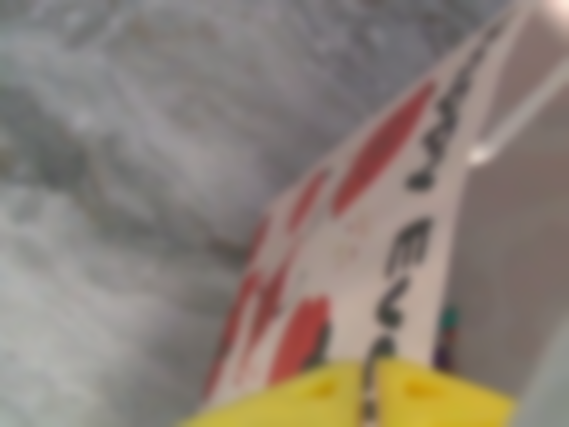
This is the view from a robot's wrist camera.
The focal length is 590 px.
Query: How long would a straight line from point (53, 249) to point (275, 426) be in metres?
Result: ~0.305 meters
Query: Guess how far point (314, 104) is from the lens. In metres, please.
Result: ~0.433 meters
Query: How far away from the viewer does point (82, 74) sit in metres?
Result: ~0.384 meters
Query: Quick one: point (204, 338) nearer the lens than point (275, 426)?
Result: No
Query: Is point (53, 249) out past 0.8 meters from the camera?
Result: No
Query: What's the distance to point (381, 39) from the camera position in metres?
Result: ~0.474 meters
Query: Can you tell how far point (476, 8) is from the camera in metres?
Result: ~0.524 meters
